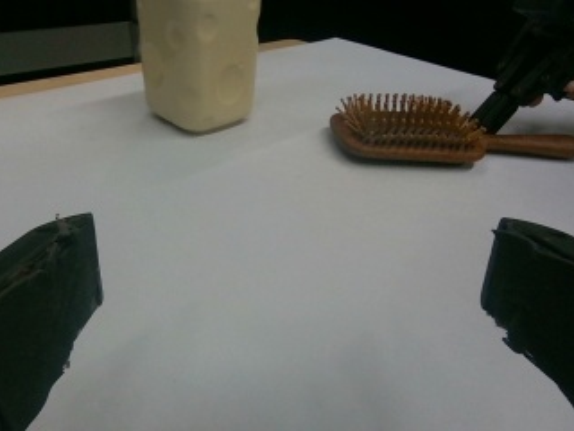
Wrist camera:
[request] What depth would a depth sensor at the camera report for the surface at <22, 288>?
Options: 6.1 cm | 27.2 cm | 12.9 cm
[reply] 6.1 cm
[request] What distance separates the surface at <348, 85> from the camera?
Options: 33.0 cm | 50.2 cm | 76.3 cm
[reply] 50.2 cm
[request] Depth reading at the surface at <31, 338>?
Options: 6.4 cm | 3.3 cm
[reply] 6.4 cm
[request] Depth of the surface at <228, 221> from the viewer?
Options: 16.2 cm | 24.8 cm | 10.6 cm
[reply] 24.8 cm
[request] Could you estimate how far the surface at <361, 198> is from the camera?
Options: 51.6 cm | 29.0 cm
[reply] 29.0 cm
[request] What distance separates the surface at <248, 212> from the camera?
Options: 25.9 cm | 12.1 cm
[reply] 25.9 cm
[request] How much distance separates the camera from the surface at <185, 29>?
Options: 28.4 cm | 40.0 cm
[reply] 28.4 cm
